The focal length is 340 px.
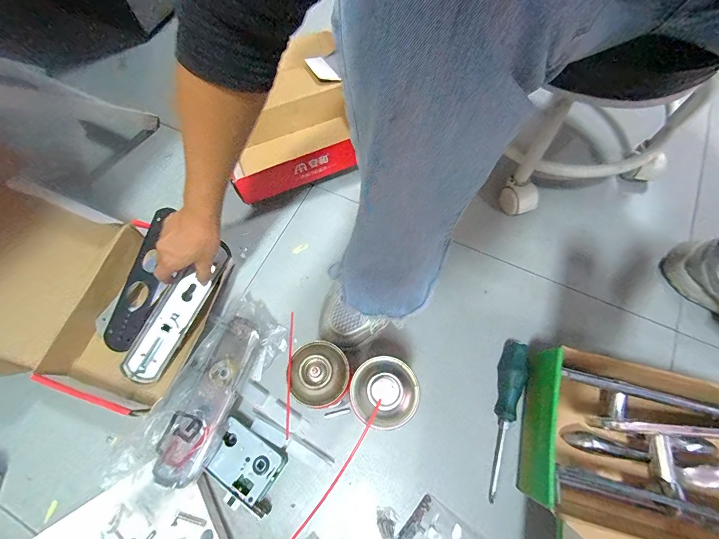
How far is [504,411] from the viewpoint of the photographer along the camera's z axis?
43.8 centimetres

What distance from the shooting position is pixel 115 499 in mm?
419

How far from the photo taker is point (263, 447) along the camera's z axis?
0.428 metres

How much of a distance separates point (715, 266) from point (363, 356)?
0.478 meters

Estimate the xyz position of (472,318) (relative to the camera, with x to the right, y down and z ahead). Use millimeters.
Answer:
(168, 73, 504)

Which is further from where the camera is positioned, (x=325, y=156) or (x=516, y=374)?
(x=325, y=156)

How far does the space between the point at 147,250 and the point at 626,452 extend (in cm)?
69.8

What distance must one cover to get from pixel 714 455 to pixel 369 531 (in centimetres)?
42.3

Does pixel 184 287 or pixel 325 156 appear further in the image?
pixel 325 156

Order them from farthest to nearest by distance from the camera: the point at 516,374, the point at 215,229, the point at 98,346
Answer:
the point at 98,346, the point at 516,374, the point at 215,229

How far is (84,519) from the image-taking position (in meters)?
0.412

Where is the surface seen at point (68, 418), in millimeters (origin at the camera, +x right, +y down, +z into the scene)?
(-405, 207, 474)

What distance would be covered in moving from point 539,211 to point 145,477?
0.672m

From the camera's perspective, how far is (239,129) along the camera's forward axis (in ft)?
1.054

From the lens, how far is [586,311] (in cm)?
49.9

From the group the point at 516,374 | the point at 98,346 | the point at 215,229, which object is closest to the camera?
the point at 215,229

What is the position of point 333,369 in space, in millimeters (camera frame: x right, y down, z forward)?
(-24, 94, 323)

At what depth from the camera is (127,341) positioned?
49.7 cm

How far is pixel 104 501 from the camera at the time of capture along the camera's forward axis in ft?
1.373

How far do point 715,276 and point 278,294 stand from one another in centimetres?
59.5

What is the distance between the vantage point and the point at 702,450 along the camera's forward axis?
1.349 feet

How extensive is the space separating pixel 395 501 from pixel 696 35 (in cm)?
57.9

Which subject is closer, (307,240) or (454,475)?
(454,475)
